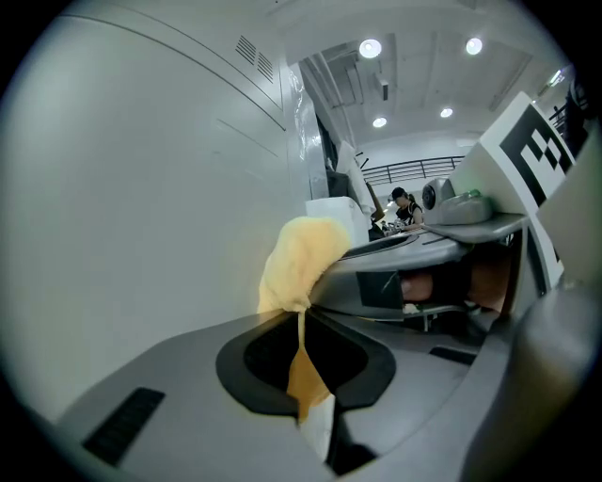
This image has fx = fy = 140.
**Estimate the camera's range to pixel (208, 275).
A: 1.4 centimeters
B: 3.0 centimeters
C: 6.4 centimeters
D: 13.6 centimeters**
C

**What distance is pixel (282, 156) from the camera at?
A: 62.7 centimeters
B: 22.8 centimeters
C: 37.8 centimeters
D: 13.8 centimeters**
D

**Where along the depth axis is pixel (255, 259), counting from the camera?
A: 5.8 centimeters
B: 19.1 centimeters
C: 10.5 centimeters
D: 34.6 centimeters**
C

**what's the real distance pixel (231, 177) to pixel (208, 275)
A: 6.0 centimeters
B: 3.6 centimeters
C: 10.0 centimeters**
A

**pixel (289, 165) or pixel (251, 210) nearer to camera
A: pixel (251, 210)
B: pixel (289, 165)**
A

